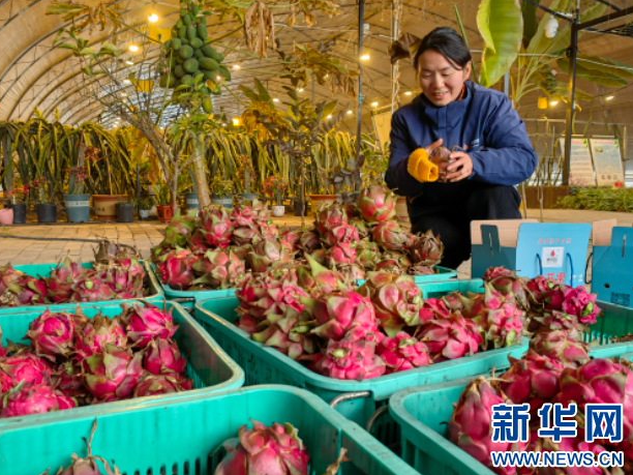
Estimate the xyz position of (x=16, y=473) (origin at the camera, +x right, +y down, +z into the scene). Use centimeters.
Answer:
(-31, 24, 50)

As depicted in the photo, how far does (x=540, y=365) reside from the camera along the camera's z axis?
25.2 inches

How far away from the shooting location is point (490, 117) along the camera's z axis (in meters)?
1.99

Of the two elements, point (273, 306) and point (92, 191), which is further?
point (92, 191)

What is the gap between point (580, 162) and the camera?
815 cm

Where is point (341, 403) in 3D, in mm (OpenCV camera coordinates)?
(34, 226, 656)

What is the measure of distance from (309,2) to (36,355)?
3120 mm

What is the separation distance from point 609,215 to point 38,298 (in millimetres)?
6827

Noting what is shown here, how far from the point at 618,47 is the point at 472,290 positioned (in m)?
11.8

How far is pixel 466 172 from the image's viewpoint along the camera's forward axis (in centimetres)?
175

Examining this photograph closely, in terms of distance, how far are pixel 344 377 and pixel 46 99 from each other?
17.1m

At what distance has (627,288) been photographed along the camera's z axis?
1.52 m

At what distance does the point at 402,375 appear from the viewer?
692 mm

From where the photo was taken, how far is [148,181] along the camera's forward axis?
6.57m

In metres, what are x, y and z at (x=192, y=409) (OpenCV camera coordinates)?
(-0.14, 0.20, 0.56)

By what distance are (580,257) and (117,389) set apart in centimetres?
145

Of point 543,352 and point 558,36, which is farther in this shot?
point 558,36

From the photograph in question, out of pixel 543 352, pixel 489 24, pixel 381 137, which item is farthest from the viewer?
pixel 381 137

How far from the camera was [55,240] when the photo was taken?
412 cm

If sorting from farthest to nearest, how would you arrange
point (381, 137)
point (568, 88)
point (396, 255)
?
point (568, 88) → point (381, 137) → point (396, 255)

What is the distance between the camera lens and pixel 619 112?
13150mm

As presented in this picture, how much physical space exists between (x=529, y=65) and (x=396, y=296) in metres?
4.43

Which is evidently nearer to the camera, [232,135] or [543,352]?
[543,352]
